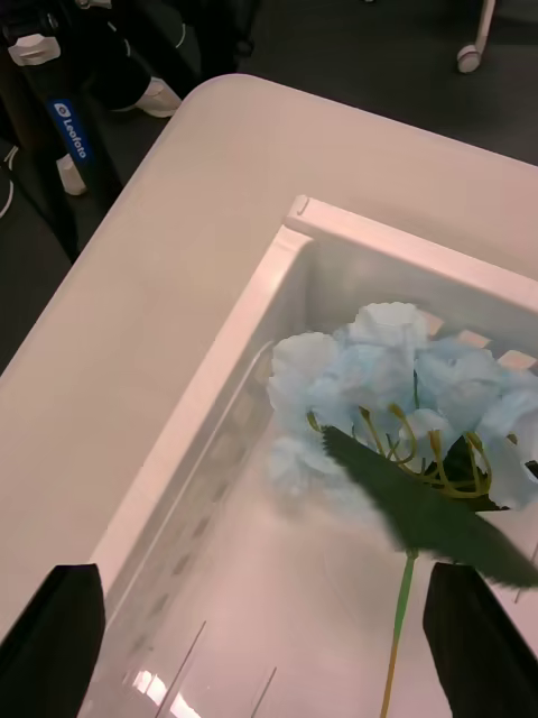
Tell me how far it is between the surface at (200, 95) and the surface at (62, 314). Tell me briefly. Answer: About 9.6 inches apart.
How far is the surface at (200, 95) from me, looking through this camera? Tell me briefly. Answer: I'd say 16.3 inches.
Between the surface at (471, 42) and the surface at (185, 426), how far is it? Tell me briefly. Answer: approx 59.4 inches
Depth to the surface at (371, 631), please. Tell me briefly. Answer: Estimated at 10.5 inches.
